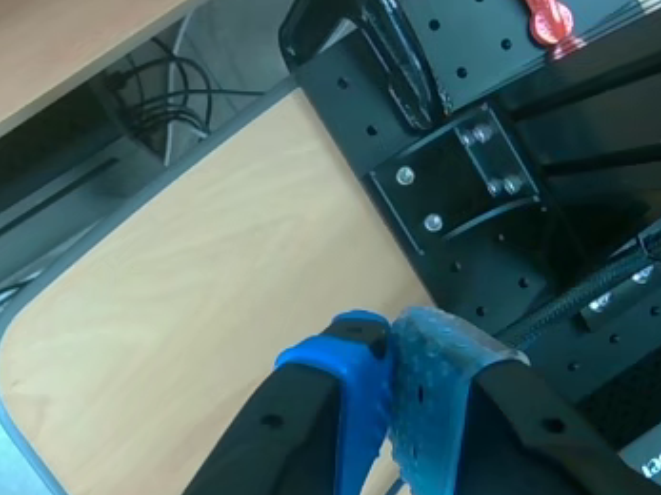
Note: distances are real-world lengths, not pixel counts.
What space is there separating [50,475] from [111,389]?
2.39 inches

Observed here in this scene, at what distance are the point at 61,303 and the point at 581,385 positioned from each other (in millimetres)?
303

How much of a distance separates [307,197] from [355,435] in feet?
1.042

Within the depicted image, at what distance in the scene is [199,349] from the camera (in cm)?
41.9

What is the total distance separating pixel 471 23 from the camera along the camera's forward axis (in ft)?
1.398

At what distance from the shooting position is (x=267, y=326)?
424mm

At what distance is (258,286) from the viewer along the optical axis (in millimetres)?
422

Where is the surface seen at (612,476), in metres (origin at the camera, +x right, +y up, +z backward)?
(0.030, -0.025, -0.079)

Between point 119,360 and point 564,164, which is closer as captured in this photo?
point 564,164

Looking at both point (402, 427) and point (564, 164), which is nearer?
point (402, 427)

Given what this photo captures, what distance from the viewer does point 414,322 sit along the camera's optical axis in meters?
0.126

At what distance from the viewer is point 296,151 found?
1.386 feet

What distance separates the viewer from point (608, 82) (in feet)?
0.905

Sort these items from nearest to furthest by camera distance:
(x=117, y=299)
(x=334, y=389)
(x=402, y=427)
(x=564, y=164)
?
1. (x=334, y=389)
2. (x=402, y=427)
3. (x=564, y=164)
4. (x=117, y=299)

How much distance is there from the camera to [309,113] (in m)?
0.423

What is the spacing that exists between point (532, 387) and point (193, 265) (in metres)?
0.333

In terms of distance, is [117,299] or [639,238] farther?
[117,299]

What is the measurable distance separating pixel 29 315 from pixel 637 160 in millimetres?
312

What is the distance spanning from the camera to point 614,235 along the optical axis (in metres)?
0.373

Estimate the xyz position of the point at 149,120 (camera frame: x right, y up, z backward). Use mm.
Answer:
(-173, 120, -728)

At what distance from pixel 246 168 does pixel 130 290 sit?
0.093m

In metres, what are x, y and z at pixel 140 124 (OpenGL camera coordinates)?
(-0.168, 0.108, -0.671)

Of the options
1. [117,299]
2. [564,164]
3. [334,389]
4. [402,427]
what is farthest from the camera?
[117,299]
